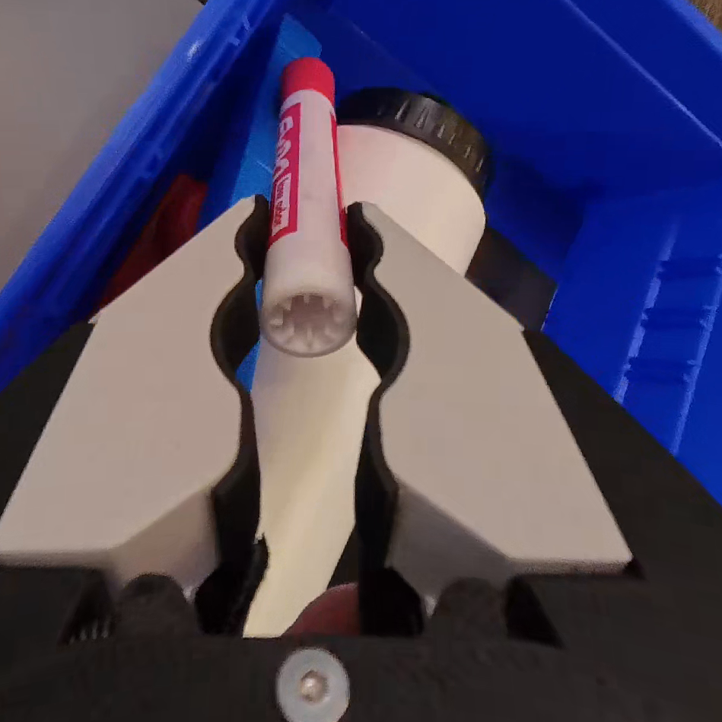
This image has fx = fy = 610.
1. which one is more distant the spot at pixel (492,464) or the spot at pixel (287,541)
The spot at pixel (287,541).
2. How far away from the viewer does the spot at pixel (337,256) sit?
11 centimetres.
3. What is the Euclidean distance between the spot at pixel (337,256) and the spot at pixel (440,42)?
Around 18 centimetres, point to point.
4. What's the difference between how far the spot at pixel (440,42) is and how far the spot at pixel (319,362) is from the camera?
Close to 7 centimetres.
5. what is distance of the spot at pixel (426,201) to the camera
Approximately 19 centimetres.
6. Q: distance between the spot at pixel (426,201) and the spot at pixel (287,541)?
It comes to 11 centimetres.
7. What depth would a depth sensor at the camera report for the spot at pixel (118,108)?
Roughly 21 centimetres from the viewpoint.
8. How far off is the spot at pixel (492,464) from the spot at pixel (319,362)?
Roughly 10 centimetres in a straight line.
